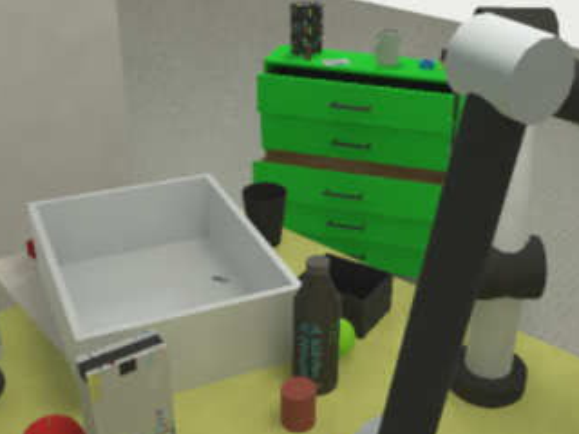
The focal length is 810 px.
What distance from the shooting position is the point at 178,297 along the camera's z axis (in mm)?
1291

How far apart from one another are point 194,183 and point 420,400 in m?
0.786

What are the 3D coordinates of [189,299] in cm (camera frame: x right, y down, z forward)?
(-15.6, 12.9, 128.6)

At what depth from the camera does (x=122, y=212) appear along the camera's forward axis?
1380 mm

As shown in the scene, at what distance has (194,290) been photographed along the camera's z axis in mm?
1309

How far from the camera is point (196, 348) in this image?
42.18 inches

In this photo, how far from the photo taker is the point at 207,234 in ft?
4.801

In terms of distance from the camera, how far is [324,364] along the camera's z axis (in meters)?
1.060

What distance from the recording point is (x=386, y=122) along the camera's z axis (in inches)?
95.71

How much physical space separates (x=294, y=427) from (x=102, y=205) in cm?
54.4

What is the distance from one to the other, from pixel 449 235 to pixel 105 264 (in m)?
0.848

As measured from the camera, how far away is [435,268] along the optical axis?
66.9 cm

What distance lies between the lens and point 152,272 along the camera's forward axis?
53.47 inches

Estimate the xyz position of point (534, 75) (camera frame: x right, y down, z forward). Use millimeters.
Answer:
(180, -105, 587)

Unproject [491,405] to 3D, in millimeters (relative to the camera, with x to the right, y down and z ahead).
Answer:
(266, 250, 1049)

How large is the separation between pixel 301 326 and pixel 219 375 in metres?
0.149
